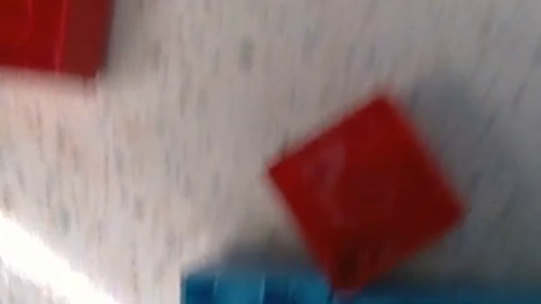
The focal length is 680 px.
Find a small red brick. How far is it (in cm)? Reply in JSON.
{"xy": [363, 182], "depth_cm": 13.9}
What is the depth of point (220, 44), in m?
0.167
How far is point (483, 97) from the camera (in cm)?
16.0
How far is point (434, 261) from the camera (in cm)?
16.1
